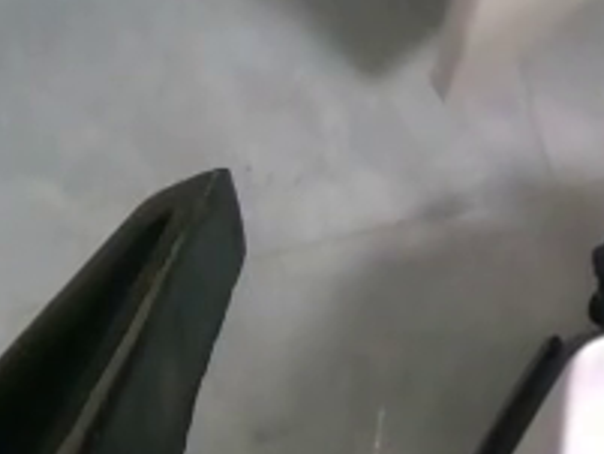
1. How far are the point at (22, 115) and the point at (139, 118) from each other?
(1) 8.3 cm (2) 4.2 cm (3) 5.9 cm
1
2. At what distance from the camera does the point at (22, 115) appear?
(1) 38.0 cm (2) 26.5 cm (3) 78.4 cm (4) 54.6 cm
3
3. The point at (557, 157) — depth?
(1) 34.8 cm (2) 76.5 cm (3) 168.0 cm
2
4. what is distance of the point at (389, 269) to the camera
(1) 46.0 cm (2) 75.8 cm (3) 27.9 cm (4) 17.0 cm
2
